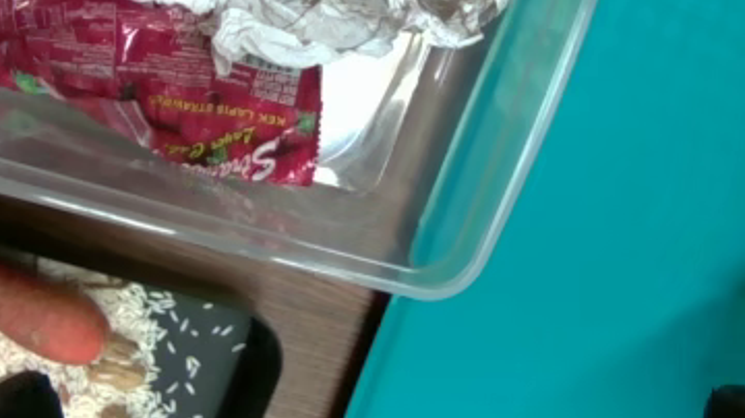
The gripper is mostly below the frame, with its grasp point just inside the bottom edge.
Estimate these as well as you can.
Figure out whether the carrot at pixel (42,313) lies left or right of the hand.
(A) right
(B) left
(B) left
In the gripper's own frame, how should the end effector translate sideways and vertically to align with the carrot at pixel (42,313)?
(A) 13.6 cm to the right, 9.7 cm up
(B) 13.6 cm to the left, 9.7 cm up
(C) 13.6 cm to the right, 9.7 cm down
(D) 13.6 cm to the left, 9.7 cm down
(D) 13.6 cm to the left, 9.7 cm down
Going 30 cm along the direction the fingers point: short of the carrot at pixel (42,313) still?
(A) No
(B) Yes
(A) No
